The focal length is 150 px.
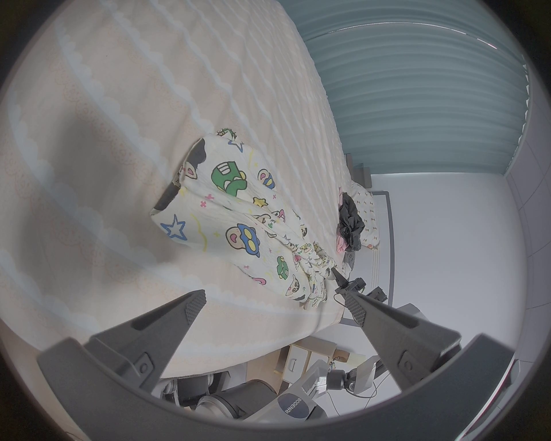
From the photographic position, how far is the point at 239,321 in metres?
0.195

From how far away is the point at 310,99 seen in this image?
1.651 feet

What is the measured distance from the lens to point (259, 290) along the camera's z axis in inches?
9.27

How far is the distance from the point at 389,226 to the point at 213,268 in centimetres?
173.6

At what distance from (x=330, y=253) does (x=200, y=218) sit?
25.61 inches

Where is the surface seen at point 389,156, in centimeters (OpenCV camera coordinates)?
(135.5, -76.3, 140.5)

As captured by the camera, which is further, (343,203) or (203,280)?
(343,203)

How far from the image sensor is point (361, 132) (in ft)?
4.178

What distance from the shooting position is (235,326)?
0.188 metres

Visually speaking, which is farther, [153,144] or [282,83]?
[282,83]

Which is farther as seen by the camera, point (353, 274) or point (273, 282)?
point (353, 274)

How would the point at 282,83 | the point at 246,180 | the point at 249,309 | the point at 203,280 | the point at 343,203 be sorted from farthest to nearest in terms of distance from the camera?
the point at 343,203, the point at 282,83, the point at 249,309, the point at 246,180, the point at 203,280

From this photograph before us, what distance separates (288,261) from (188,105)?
30.2 cm

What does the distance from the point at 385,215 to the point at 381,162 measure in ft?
2.246

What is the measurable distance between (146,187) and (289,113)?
1.272 ft

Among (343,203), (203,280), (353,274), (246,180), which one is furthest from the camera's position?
(353,274)

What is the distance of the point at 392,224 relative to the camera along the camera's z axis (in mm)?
1332

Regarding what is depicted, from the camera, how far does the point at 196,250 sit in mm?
147

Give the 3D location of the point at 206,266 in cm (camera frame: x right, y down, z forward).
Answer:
(-7.8, 5.2, 15.8)

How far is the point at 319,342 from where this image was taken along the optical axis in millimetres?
1146

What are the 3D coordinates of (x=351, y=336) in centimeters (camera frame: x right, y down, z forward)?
(73.6, 112.4, 112.0)

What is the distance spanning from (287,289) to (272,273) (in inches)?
3.18

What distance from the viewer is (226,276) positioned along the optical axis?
18.0cm
